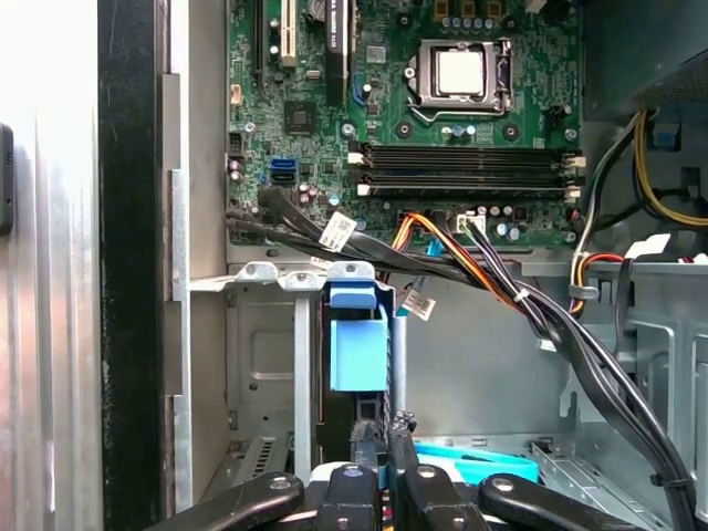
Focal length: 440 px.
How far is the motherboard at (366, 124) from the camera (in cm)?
30.6
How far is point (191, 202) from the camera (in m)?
0.226
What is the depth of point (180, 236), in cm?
14.6
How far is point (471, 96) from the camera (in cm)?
29.8
